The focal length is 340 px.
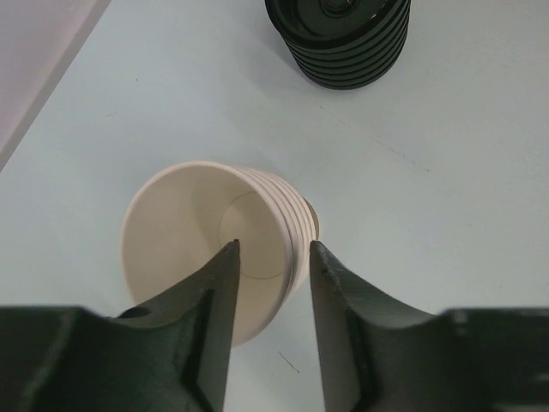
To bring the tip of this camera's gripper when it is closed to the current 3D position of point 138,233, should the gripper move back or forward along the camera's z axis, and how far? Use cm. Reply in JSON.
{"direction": "forward", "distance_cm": 2.3}

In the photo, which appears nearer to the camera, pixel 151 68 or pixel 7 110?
pixel 151 68

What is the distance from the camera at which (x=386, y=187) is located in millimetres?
274

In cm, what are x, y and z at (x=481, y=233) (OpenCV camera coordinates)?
(15.6, 1.9, 25.5)

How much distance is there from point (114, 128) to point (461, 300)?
0.36 metres

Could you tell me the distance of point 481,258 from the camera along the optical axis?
255 millimetres

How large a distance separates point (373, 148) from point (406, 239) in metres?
0.08

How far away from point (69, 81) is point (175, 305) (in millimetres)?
392

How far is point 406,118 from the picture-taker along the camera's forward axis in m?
0.27

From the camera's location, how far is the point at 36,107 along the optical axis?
38.6cm

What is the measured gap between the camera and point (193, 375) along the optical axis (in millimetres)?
66

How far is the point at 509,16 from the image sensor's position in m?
0.24

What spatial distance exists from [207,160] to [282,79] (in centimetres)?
10.2

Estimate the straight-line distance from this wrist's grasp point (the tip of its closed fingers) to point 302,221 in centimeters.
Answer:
4.6

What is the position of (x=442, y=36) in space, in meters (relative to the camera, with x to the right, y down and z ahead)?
(0.128, -0.134, 0.259)

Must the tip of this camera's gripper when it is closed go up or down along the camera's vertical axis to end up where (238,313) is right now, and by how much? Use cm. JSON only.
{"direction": "down", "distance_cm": 3.6}

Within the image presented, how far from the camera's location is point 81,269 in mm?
370

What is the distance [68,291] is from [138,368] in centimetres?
39.9

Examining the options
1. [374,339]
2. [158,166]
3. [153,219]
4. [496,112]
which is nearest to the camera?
[374,339]

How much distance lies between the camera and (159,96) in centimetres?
33.6

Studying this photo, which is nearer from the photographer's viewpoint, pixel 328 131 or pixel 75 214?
pixel 328 131

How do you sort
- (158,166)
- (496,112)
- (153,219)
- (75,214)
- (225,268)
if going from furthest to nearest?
(75,214) → (158,166) → (496,112) → (153,219) → (225,268)

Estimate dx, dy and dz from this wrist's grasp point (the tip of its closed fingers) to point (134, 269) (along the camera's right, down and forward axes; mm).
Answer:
(-71, 14, 21)

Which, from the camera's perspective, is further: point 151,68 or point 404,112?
point 151,68

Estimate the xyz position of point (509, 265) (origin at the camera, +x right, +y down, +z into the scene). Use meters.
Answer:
(0.174, 0.043, 0.250)

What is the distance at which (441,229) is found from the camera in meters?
0.26

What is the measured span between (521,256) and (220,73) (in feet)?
0.97
